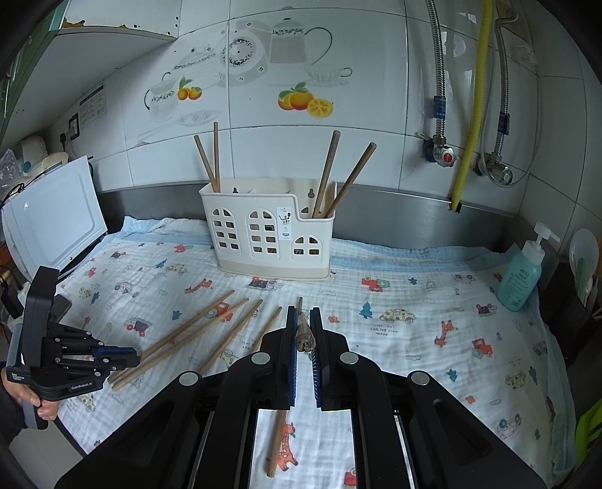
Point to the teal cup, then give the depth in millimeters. not in view
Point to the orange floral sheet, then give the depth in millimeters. can't see any orange floral sheet
